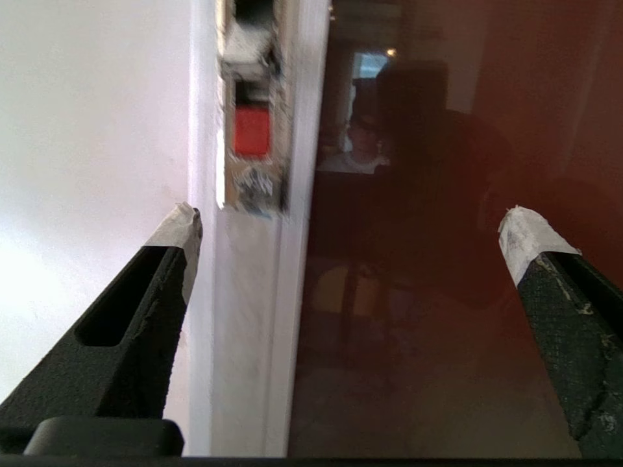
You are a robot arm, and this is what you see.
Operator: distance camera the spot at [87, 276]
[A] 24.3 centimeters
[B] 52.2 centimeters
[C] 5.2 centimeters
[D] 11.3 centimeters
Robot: B
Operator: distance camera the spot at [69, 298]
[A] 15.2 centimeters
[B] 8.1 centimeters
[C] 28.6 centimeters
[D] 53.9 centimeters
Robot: D
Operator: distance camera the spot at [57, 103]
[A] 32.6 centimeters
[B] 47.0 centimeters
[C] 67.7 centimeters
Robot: B
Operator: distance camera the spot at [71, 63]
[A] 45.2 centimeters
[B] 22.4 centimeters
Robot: A
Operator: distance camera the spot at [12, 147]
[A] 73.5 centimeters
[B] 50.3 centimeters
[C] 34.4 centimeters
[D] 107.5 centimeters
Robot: B
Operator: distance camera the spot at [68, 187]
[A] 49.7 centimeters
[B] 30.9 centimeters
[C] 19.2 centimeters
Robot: A
